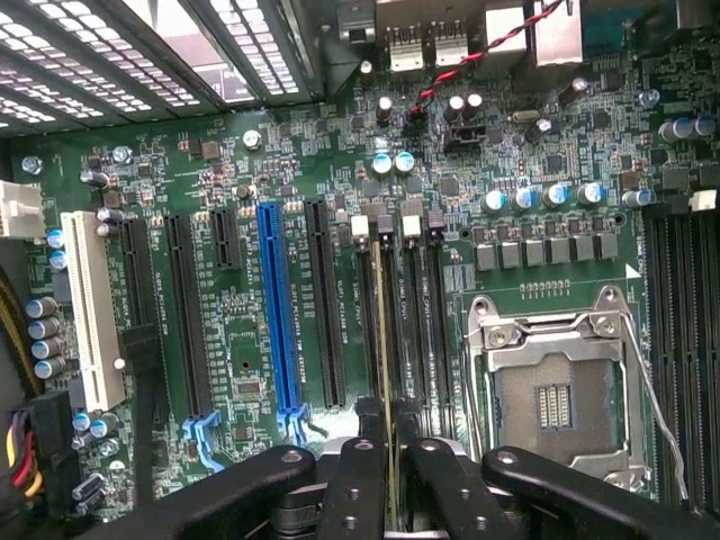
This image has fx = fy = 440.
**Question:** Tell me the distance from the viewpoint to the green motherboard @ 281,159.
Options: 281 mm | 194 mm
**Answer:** 194 mm

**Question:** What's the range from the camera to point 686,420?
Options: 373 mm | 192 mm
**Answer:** 192 mm

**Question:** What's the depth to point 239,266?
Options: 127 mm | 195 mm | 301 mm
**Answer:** 195 mm

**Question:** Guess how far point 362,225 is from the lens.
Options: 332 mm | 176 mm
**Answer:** 176 mm

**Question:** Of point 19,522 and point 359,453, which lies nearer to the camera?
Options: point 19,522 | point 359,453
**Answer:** point 359,453

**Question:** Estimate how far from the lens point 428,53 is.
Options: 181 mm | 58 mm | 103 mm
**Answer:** 181 mm

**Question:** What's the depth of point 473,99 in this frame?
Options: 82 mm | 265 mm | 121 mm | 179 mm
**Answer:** 179 mm

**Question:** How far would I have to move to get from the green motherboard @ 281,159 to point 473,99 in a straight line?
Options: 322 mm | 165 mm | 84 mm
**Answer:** 84 mm

